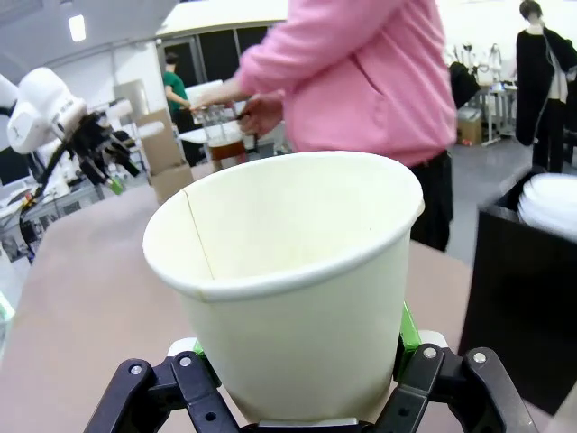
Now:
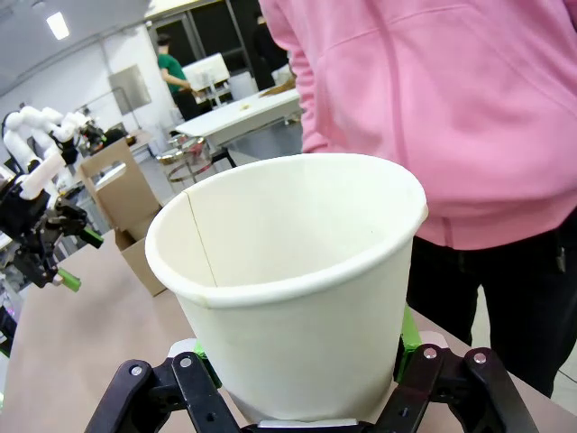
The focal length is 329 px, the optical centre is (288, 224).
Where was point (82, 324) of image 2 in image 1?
[106, 234]
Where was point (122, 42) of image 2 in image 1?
[131, 55]
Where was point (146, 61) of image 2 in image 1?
[151, 77]
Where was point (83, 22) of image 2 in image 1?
[100, 29]
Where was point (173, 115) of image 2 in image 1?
[170, 132]
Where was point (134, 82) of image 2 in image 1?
[137, 96]
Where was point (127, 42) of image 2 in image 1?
[136, 56]
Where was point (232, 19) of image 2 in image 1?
[236, 49]
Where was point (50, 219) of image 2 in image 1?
[109, 147]
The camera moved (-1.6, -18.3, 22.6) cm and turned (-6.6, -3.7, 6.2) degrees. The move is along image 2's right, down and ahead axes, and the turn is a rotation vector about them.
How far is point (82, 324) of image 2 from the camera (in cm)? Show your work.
Match in image 1: (106, 234)
Lens distortion: too large to triangulate
Depth ≈ 46.4 cm
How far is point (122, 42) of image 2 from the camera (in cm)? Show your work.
Match in image 1: (131, 55)
Lens distortion: too large to triangulate
Depth ≈ 456.9 cm
